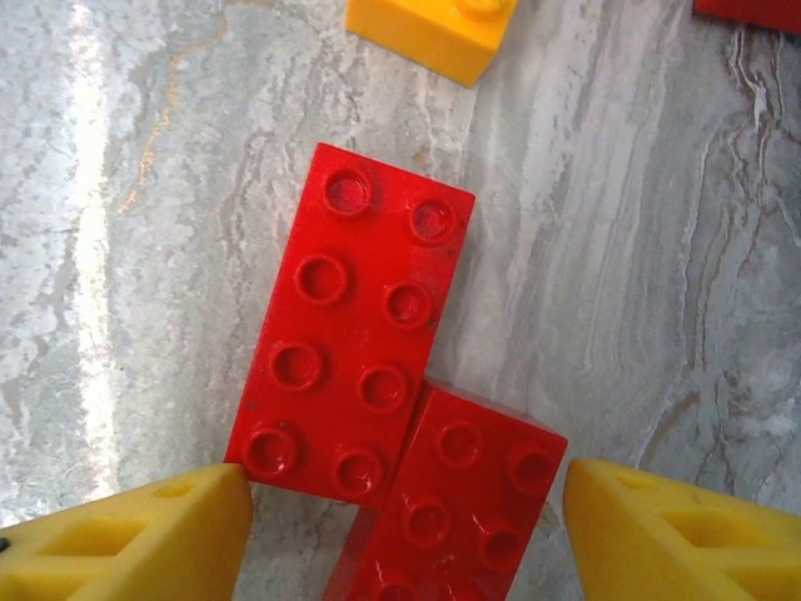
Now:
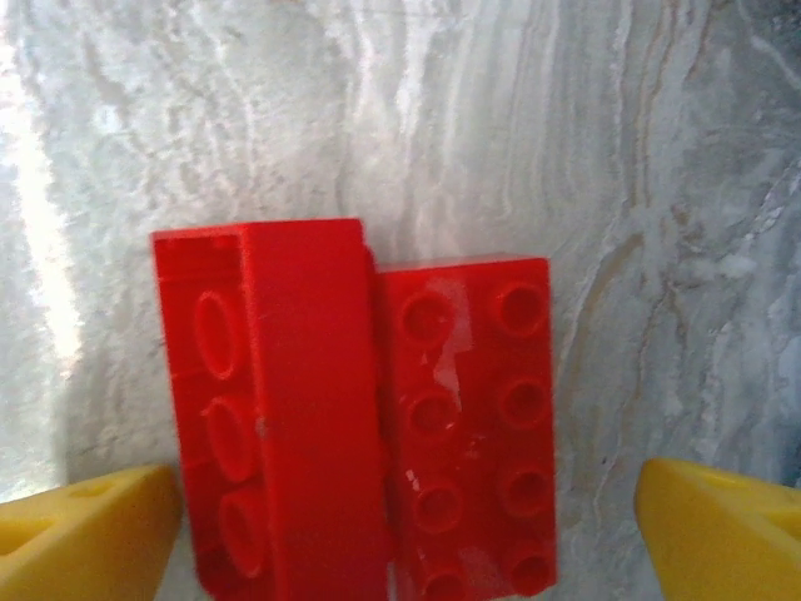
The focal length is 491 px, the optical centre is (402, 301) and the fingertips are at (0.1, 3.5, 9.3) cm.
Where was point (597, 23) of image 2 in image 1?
[669, 221]
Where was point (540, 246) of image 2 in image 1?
[612, 397]
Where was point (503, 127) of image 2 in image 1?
[590, 299]
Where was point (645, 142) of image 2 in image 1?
[704, 317]
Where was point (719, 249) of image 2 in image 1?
[764, 410]
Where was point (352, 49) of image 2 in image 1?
[476, 234]
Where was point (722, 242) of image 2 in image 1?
[768, 404]
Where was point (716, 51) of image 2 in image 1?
[765, 248]
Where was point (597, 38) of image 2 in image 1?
[669, 233]
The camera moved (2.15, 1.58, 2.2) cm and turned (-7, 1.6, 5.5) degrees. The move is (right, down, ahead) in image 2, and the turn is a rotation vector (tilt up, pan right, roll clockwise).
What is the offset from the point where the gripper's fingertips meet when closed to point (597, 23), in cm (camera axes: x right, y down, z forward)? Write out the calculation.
Same point in image 1: (669, 221)
Lens distortion: small
Without the rotation = (669, 221) rotated by (7, -1.6, -5.5) degrees = (648, 134)
Parallax in y = 134 - 23 = 111 px
Pixels from centre = 134 - 301 = -167 px
Depth = (focal length · move down - pixels from centre · move ahead) / parallax = (491 · 1.58 - (-167) · 2.2) / 111 = (775.78 - (-367.4)) / 111 = 1143.18 / 111 = 10.3 cm
Right of the camera = (x - centre x) · depth / focal length = (597 - 402) · 10.3 / 491 = 4.1 cm
Down from the camera = (y - centre y) · depth / focal length = (23 - 301) · 10.3 / 491 = -5.8 cm
From the fingertips = (right, down, depth) - fingertips = (4.1, -5.8, 10.3) - (0.1, 3.5, 9.3) = (4.0, -9.3, 1.0) cm
Between the fingers? no
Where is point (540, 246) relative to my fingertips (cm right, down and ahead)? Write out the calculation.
Same point in image 1: (612, 397)
Lens distortion: small
Without the rotation = (612, 397) rotated by (7, -1.6, -5.5) degrees = (598, 316)
Parallax in y = 316 - 246 = 70 px
Pixels from centre = 316 - 301 = 15 px
Depth = (focal length · move down - pixels from centre · move ahead) / parallax = (491 · 1.58 - 15 · 2.2) / 70 = (775.78 - 33) / 70 = 742.78 / 70 = 10.6 cm
Right of the camera = (x - centre x) · depth / focal length = (540 - 402) · 10.6 / 491 = 3.0 cm
Down from the camera = (y - centre y) · depth / focal length = (246 - 301) · 10.6 / 491 = -1.2 cm
From the fingertips = (right, down, depth) - fingertips = (3.0, -1.2, 10.6) - (0.1, 3.5, 9.3) = (2.9, -4.7, 1.3) cm
Between the fingers? no
